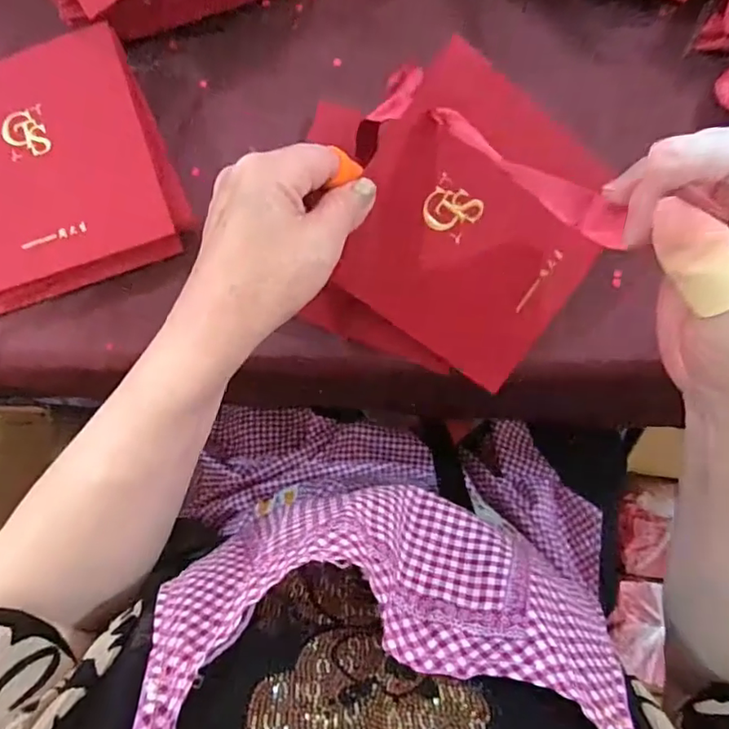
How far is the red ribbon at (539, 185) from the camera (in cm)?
27.9
